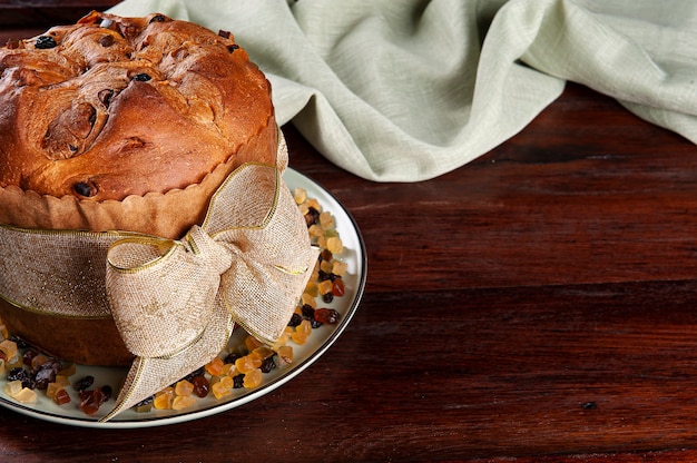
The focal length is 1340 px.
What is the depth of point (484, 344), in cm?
83.6
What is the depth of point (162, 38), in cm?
77.7
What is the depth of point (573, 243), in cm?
92.8
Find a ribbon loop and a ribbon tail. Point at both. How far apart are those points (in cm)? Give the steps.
Ribbon loop: at (160, 294), depth ~ 70.4 cm
Ribbon tail: at (172, 365), depth ~ 73.7 cm
Difference in the image plane ~ 4.1 cm
Depth difference = 73.7 - 70.4 = 3.3 cm
Total distance = sqrt(difference in the image plane**2 + depth difference**2) = sqrt(4.1**2 + 3.3**2) = 5.3 cm
